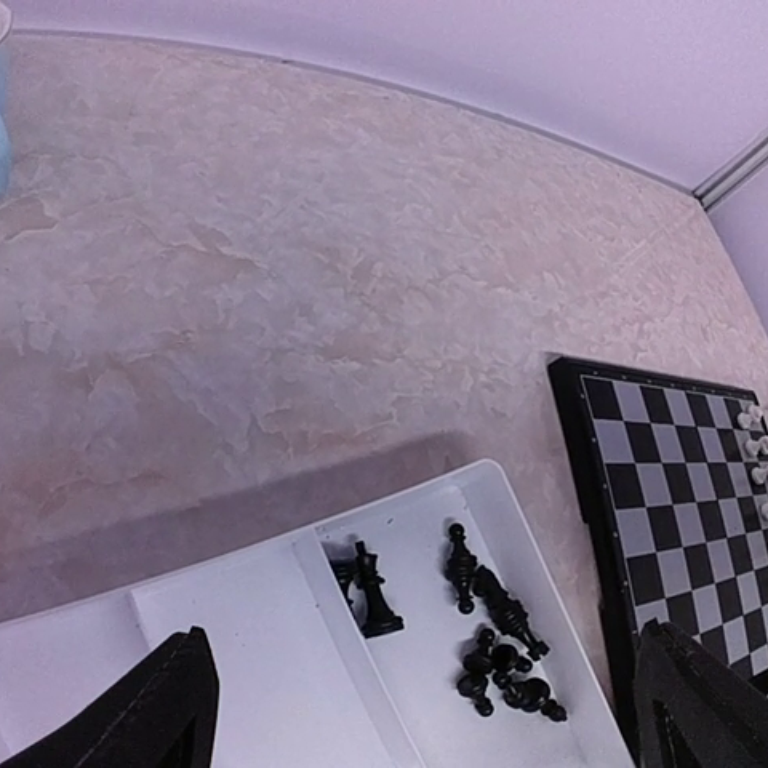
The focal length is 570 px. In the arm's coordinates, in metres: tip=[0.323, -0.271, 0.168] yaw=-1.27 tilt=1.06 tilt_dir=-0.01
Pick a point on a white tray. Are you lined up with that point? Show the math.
White tray: at (316, 695)
Spot straight below the gripper: (246, 669)
Offset right in the picture: about 0.031 m
Offset up in the picture: about -0.011 m
Picture right, in the arm's axes = (cos(yaw), sin(yaw)) = (cos(-1.27), sin(-1.27)) = (0.296, -0.955)
Picture up, in the arm's axes = (-sin(yaw), cos(yaw)) = (0.955, 0.296)
Move = offset right * picture right + offset up * picture up = 0.031 * (0.296, -0.955) + (-0.011) * (0.955, 0.296) = (-0.001, -0.033) m
Target = tip + move = (0.323, -0.271) + (-0.001, -0.033) = (0.322, -0.304) m
Distance to move = sqrt((-0.001)^2 + (-0.033)^2) = 0.033 m
Lined up (within 0.02 m)? 0.033 >= 0.02, so no
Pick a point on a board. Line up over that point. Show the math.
Board: at (672, 500)
Spot straight below the gripper: (246, 669)
Offset right in the picture: about 0.281 m
Offset up in the picture: about 0.107 m
Picture right, in the arm's axes = (cos(yaw), sin(yaw)) = (cos(-1.27), sin(-1.27)) = (0.296, -0.955)
Picture up, in the arm's axes = (-sin(yaw), cos(yaw)) = (0.955, 0.296)
Move = offset right * picture right + offset up * picture up = 0.281 * (0.296, -0.955) + 0.107 * (0.955, 0.296) = (0.185, -0.237) m
Target = tip + move = (0.323, -0.271) + (0.185, -0.237) = (0.508, -0.508) m
Distance to move = sqrt(0.185^2 + (-0.237)^2) = 0.301 m
Already lined up (within 0.02 m)? 0.301 >= 0.02, so no
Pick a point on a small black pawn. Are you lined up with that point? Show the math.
Small black pawn: at (463, 564)
Spot straight below the gripper: (246, 669)
Offset right in the picture: about 0.103 m
Offset up in the picture: about 0.055 m
Picture right, in the arm's axes = (cos(yaw), sin(yaw)) = (cos(-1.27), sin(-1.27)) = (0.296, -0.955)
Picture up, in the arm's axes = (-sin(yaw), cos(yaw)) = (0.955, 0.296)
Move = offset right * picture right + offset up * picture up = 0.103 * (0.296, -0.955) + 0.055 * (0.955, 0.296) = (0.083, -0.082) m
Target = tip + move = (0.323, -0.271) + (0.083, -0.082) = (0.406, -0.353) m
Distance to move = sqrt(0.083^2 + (-0.082)^2) = 0.117 m
Lined up (within 0.02 m)? 0.117 >= 0.02, so no
